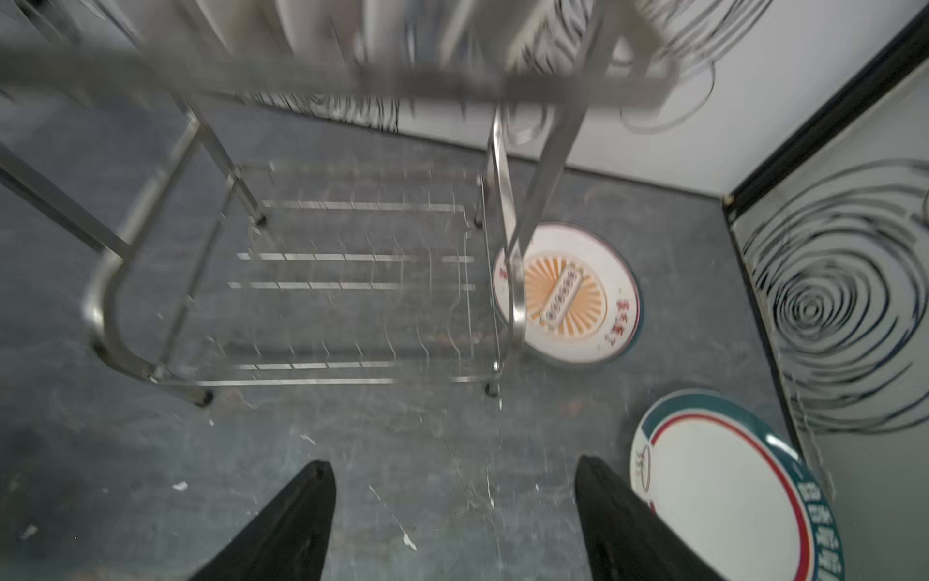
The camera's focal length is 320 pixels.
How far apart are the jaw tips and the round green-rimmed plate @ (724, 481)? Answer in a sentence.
The Euclidean distance from the gripper fingertips to the round green-rimmed plate @ (724, 481) is 39.5 centimetres.
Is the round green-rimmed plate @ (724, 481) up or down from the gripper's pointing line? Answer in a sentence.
In the gripper's frame, the vertical direction toward the round green-rimmed plate @ (724, 481) is down.
